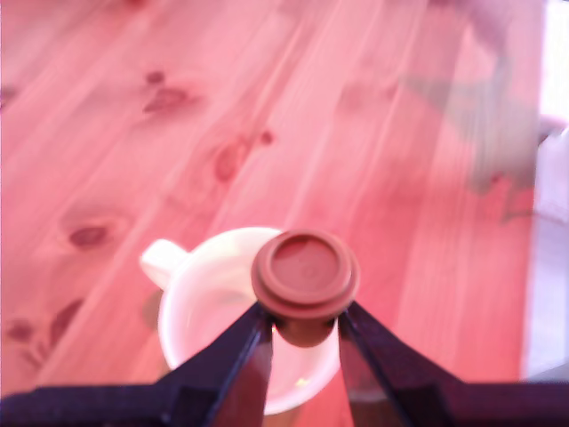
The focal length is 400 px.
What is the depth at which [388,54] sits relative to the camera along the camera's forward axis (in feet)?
1.277

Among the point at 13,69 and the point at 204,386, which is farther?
the point at 13,69

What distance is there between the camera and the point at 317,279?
0.332 feet

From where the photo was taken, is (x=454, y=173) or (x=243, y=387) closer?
(x=243, y=387)

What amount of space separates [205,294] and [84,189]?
0.133 meters

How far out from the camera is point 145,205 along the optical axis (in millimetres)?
283

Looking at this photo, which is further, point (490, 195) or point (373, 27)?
point (373, 27)

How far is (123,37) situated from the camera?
35.9cm

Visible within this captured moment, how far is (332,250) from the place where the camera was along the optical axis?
10.6 cm

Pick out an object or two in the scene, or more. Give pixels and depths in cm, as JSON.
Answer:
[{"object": "brown capsule", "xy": [304, 278], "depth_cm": 10.1}]

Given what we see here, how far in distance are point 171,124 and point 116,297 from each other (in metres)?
0.142

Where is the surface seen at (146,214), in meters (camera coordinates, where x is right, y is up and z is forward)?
(-0.098, 0.001, 0.280)

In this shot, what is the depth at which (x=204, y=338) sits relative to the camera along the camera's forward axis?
23.9 centimetres

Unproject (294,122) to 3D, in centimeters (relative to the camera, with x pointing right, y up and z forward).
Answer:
(0.6, 7.9, 33.5)

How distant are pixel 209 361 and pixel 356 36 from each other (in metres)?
0.385

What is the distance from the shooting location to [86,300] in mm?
249

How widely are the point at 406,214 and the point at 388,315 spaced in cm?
8.1

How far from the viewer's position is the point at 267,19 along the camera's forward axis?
394 mm
